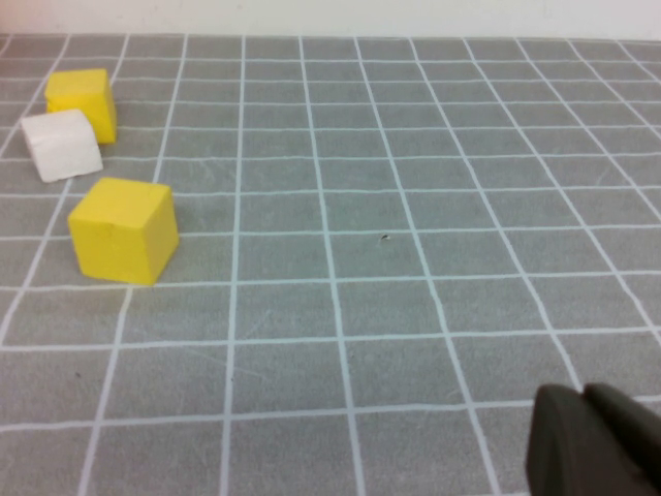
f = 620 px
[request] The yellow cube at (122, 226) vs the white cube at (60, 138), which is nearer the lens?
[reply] The yellow cube is nearer.
